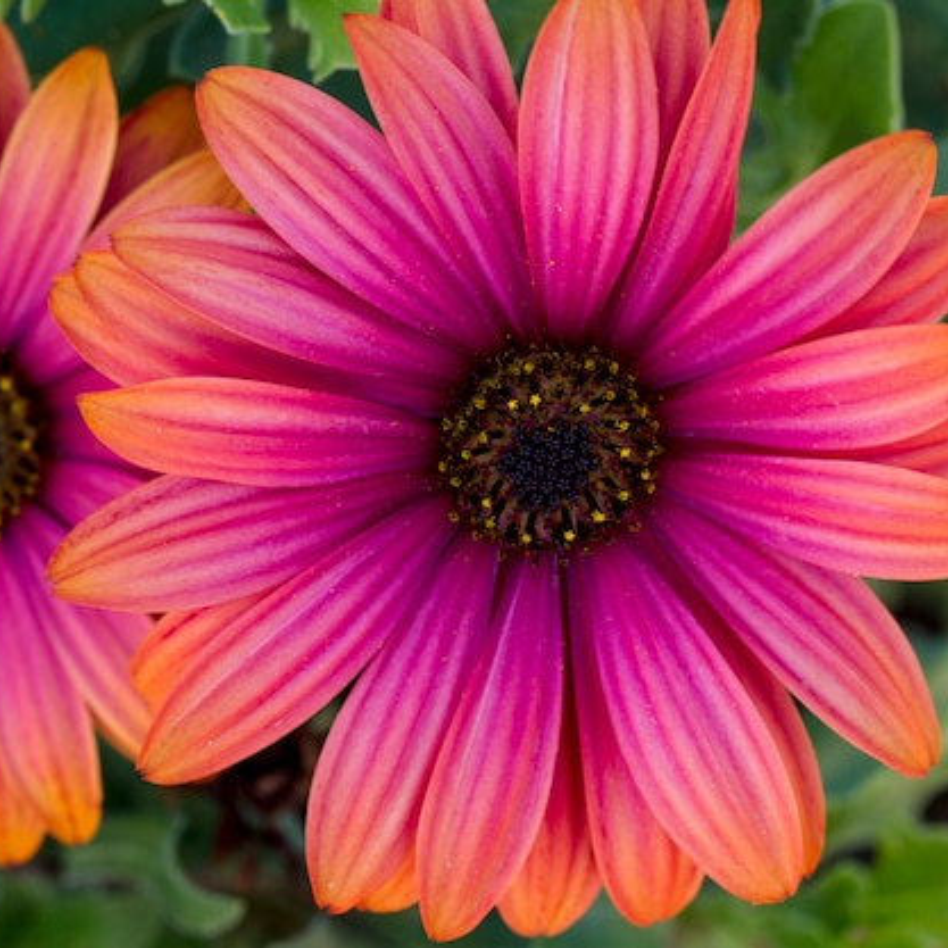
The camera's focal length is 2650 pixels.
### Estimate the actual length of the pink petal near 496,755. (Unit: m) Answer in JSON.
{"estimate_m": 0.024}

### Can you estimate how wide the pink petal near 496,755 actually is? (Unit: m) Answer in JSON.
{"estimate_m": 0.010}

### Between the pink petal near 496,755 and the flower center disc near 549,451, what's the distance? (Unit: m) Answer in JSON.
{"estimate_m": 0.024}

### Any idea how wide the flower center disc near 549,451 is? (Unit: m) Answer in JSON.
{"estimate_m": 0.014}

